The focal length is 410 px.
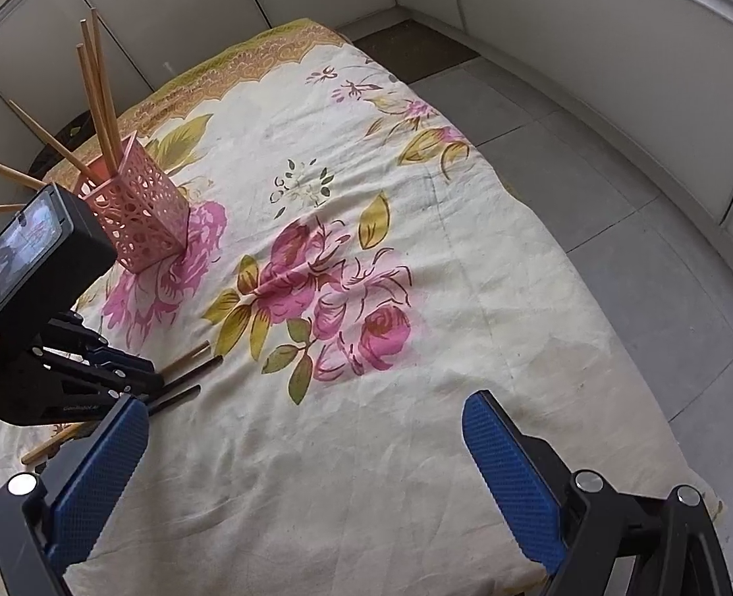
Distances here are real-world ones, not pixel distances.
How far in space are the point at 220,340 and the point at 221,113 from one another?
0.34 meters

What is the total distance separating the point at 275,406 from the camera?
0.24 m

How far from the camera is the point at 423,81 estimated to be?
0.92 meters

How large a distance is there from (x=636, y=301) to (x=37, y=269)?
663mm

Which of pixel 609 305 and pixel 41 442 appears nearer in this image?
pixel 41 442

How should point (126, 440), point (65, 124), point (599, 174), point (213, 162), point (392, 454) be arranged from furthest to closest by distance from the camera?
point (65, 124) → point (599, 174) → point (213, 162) → point (392, 454) → point (126, 440)

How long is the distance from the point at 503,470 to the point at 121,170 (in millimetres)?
318

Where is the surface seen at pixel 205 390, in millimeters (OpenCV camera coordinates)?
(-108, 64, 256)

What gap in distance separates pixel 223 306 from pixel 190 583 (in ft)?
0.66

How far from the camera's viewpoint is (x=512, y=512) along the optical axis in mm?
84

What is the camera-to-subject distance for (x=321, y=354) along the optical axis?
9.74 inches

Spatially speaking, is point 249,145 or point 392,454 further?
point 249,145

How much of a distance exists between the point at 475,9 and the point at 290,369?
0.90 metres

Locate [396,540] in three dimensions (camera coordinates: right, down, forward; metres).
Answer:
(0.019, 0.120, 0.177)

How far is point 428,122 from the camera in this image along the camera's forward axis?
33.3 cm

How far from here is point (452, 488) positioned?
0.603ft

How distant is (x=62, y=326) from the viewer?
0.21 m

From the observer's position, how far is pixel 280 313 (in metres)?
0.27

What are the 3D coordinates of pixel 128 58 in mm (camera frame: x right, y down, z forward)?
(-655, -693, 867)

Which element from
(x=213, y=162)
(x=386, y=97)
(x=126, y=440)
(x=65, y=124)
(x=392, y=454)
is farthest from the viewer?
(x=65, y=124)

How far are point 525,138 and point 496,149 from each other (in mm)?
70

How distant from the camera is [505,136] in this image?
2.439ft

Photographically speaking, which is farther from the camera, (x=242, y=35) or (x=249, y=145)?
(x=242, y=35)
